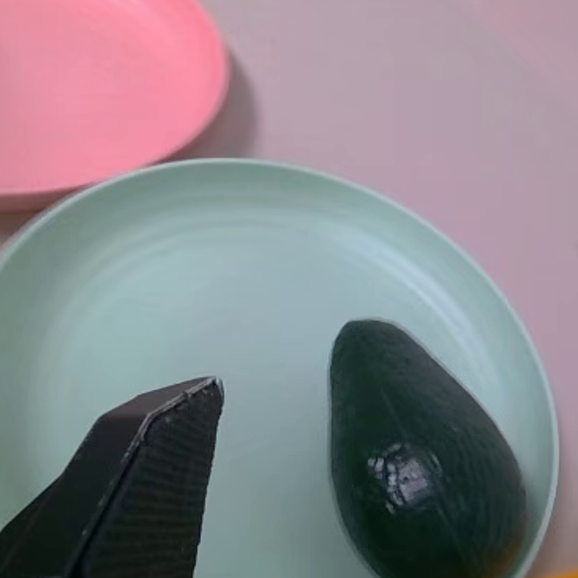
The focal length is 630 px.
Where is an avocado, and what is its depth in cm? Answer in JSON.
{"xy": [428, 485], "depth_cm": 16.6}
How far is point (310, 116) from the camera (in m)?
0.314
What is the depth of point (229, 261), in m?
0.239
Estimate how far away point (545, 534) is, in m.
0.216
